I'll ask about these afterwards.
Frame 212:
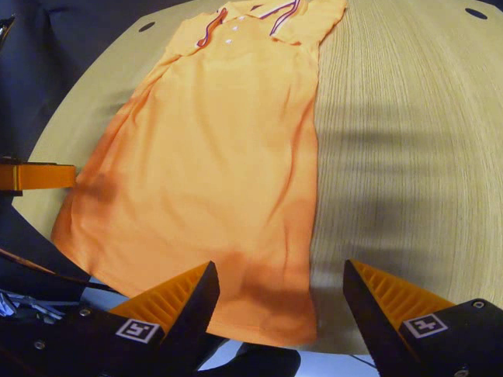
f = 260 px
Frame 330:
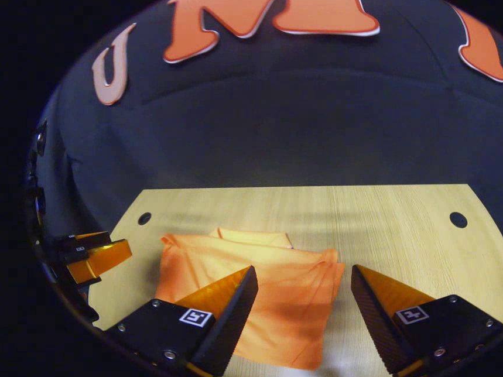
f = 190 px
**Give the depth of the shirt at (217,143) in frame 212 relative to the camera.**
approximately 24.1 cm

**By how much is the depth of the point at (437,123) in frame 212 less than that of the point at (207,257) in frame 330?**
14.5 cm

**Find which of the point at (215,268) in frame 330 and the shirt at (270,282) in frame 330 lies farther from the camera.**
the point at (215,268) in frame 330

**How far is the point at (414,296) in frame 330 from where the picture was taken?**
approximately 5.9 cm

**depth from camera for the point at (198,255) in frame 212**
approximately 20.1 cm

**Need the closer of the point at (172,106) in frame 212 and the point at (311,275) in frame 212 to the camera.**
the point at (311,275) in frame 212

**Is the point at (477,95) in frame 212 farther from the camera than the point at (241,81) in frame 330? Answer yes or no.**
no

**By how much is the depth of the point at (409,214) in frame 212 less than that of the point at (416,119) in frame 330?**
5.2 cm

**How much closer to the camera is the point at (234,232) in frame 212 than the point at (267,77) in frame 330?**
5.8 cm

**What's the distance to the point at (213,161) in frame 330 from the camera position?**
approximately 45.0 cm

